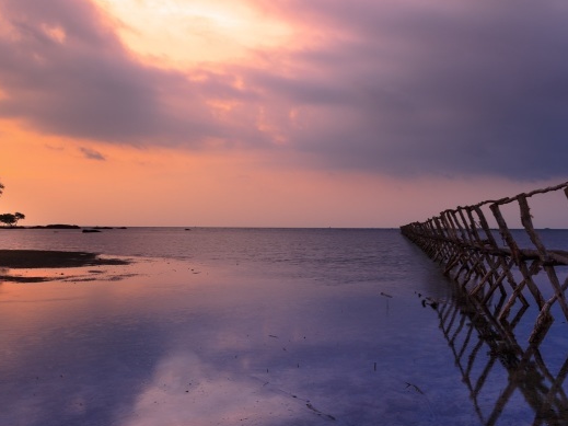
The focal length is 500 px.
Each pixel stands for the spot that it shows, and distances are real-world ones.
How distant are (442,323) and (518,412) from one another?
6.54 metres

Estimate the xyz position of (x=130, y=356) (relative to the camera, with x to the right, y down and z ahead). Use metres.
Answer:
(-2.73, 2.67, 9.31)

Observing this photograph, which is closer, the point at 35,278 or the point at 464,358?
the point at 464,358

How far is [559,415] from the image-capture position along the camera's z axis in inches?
222

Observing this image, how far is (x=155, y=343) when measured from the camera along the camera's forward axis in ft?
34.0

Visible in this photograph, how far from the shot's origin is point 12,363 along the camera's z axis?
29.3 ft

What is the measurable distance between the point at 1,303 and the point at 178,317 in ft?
19.0

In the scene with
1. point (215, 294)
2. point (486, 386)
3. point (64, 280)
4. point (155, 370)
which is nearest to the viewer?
point (486, 386)

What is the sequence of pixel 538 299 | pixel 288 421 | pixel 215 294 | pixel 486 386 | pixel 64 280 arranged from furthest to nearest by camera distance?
pixel 64 280, pixel 215 294, pixel 538 299, pixel 486 386, pixel 288 421

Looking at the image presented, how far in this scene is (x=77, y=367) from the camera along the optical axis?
8.59 m

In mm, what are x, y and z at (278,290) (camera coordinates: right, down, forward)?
(-124, 3136, 19493)

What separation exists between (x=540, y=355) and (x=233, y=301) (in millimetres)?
10106

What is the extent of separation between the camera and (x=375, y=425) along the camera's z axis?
558 centimetres

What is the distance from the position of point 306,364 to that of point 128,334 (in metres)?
4.59

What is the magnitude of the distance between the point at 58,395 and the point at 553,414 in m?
6.66

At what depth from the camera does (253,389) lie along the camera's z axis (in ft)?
23.7

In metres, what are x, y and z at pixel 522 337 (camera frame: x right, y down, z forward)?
(5.53, 2.89, 10.56)

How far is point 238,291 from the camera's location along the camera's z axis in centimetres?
1913

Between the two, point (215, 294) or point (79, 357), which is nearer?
point (79, 357)

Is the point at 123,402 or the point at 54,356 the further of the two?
the point at 54,356

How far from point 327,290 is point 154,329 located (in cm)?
893

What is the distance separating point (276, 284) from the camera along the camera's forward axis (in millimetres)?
21938

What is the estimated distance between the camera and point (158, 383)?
7584 mm
